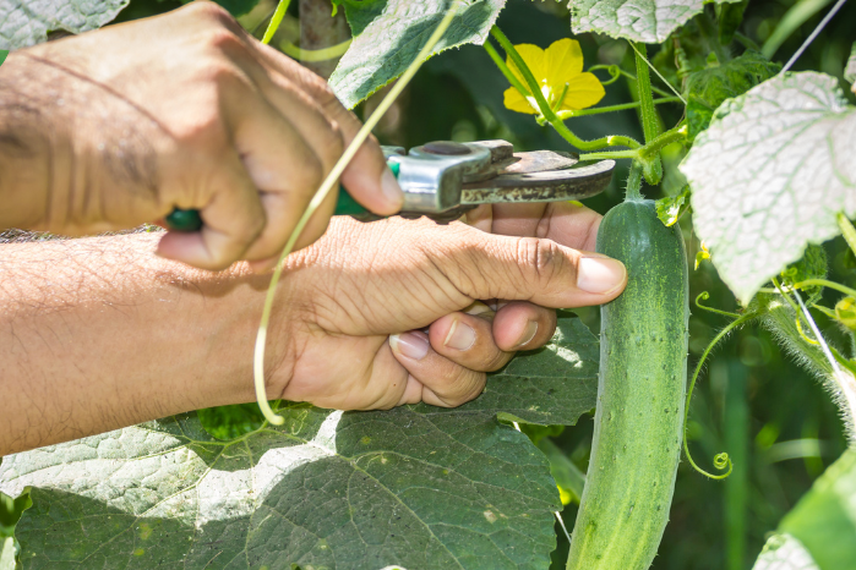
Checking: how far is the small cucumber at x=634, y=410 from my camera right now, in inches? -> 17.5 in.
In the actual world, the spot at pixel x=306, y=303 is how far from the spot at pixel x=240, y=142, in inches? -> 5.4 in.
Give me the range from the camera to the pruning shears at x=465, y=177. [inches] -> 17.0 in.
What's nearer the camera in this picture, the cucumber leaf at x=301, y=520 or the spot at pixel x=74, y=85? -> The spot at pixel x=74, y=85.
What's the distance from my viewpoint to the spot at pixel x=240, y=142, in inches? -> 14.9 in.
